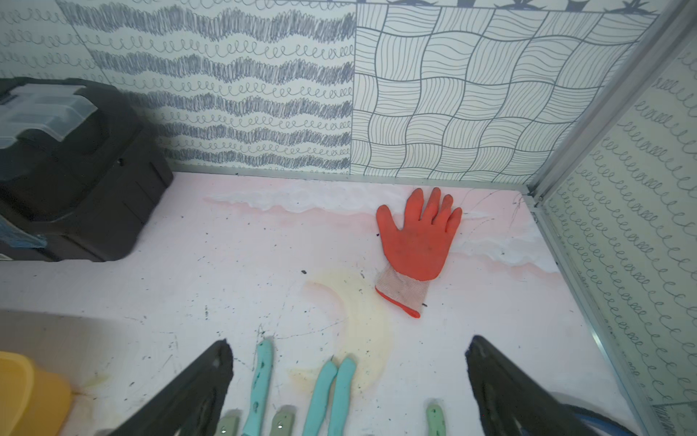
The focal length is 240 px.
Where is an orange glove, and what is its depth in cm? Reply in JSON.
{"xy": [417, 246], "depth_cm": 38.2}
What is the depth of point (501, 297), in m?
0.354
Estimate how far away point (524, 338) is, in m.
0.321
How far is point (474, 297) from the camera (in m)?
0.354
